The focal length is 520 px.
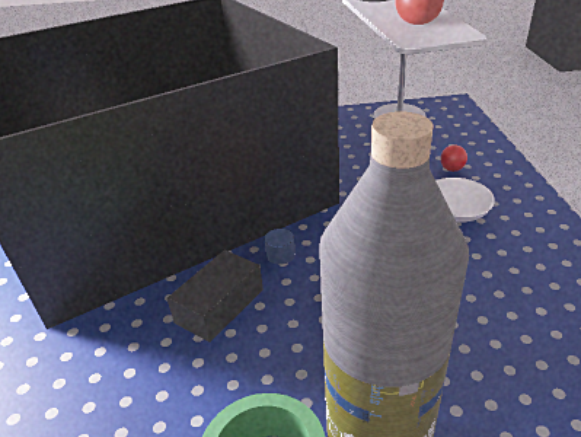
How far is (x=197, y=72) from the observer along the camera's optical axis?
34.04 inches

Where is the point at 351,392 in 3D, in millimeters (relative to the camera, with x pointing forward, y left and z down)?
(337, -40, 115)

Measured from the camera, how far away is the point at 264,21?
738mm

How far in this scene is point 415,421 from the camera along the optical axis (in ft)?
1.139

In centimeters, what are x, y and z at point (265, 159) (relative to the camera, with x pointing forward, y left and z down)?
(64.1, 2.9, -7.0)

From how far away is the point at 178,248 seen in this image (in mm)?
635

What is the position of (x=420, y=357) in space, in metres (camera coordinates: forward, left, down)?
(0.304, -0.077, 0.083)

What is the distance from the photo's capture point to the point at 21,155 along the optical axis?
0.492 meters

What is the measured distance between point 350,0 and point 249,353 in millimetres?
654

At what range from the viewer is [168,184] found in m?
0.586

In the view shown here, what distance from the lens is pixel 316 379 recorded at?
51.0 centimetres

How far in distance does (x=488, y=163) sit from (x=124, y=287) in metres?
0.563

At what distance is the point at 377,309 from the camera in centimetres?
28.0

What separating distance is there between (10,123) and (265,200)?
0.376 m

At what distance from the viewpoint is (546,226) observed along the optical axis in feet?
2.220
